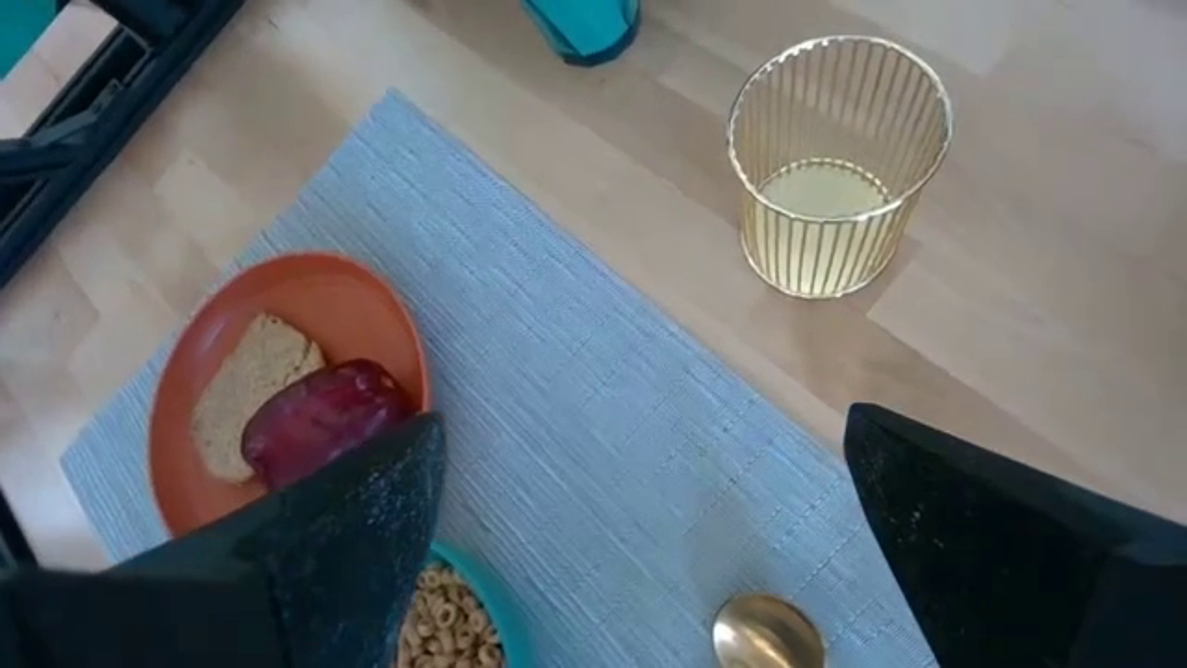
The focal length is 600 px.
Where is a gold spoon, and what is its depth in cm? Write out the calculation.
Pixel: (765, 633)
Endpoints: (713, 630), (816, 630)
Size in the image = 816 - 713 = 103 px
Physical size: about 4.6 cm
Distance from the camera = focal length * physical size / size in the image = 600 * 4.6 / 103 = 26.8 cm
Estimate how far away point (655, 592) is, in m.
0.298
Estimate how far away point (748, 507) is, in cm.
29.6
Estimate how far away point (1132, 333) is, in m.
0.268
